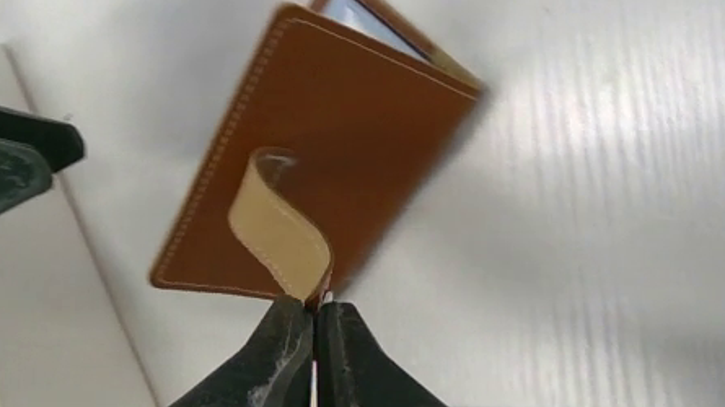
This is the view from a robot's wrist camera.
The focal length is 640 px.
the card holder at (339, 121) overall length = 117 mm.
